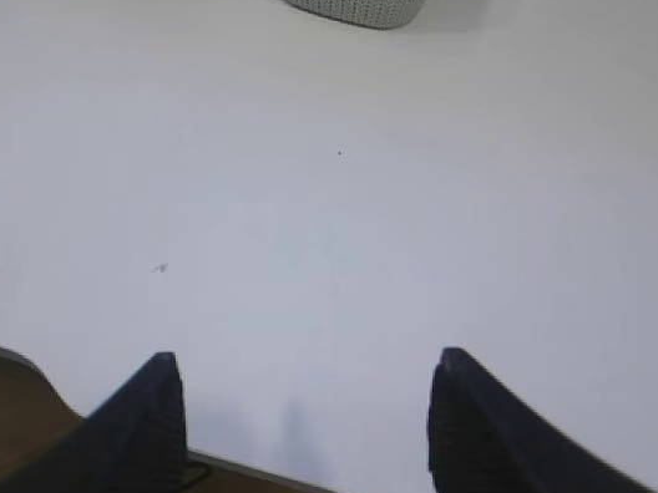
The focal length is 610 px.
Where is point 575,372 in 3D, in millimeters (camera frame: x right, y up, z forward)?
(142, -73, 361)

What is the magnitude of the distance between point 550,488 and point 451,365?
38 mm

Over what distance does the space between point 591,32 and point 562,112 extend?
0.374 feet

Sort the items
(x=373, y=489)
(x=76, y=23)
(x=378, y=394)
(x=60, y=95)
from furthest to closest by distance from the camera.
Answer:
(x=76, y=23) > (x=60, y=95) > (x=378, y=394) > (x=373, y=489)

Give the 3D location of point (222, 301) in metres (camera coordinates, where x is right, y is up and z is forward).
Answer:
(-0.063, -0.033, 0.359)

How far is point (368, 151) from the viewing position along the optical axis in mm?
438

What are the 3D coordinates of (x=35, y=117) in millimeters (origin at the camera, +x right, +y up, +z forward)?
(-203, 89, 419)

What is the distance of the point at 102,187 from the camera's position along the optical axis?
394 mm

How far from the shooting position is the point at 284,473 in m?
0.312

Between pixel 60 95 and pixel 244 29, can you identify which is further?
pixel 244 29

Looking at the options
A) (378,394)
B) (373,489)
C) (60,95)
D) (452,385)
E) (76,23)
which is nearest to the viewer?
(452,385)

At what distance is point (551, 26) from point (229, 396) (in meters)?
0.426

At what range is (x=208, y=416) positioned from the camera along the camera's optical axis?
32.2 centimetres

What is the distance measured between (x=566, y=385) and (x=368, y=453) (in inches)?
4.85

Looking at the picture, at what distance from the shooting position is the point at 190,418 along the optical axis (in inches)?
12.63

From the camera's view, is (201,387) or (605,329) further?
(605,329)

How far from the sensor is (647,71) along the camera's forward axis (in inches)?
20.54

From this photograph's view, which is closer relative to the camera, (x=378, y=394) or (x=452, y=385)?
(x=452, y=385)

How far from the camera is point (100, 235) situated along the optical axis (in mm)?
374

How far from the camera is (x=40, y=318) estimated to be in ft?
1.117

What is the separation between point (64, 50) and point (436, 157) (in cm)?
29.1

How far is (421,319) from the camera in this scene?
0.369m
